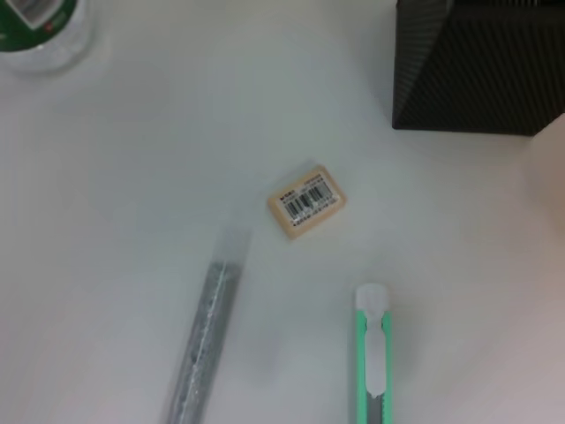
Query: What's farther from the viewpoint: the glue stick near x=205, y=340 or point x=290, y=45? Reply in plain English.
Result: Of the pair the glue stick near x=205, y=340 and point x=290, y=45, the one farther out is point x=290, y=45.
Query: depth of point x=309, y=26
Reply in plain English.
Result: Point x=309, y=26 is at a depth of 11.0 inches.
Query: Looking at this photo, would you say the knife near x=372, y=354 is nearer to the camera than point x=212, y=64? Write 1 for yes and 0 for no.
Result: 1
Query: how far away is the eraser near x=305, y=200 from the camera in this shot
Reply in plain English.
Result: From where the picture was taken, the eraser near x=305, y=200 is about 9.7 inches away.
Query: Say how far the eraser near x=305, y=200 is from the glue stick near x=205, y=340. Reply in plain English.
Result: The estimated distance from the glue stick near x=205, y=340 to the eraser near x=305, y=200 is 3.0 inches.
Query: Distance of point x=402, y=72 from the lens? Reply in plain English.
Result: From where the picture was taken, point x=402, y=72 is about 9.8 inches away.
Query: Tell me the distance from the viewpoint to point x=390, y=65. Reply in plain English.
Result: Point x=390, y=65 sits 10.8 inches from the camera.
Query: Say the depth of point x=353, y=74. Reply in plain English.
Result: The z-distance from the camera to point x=353, y=74 is 10.8 inches.
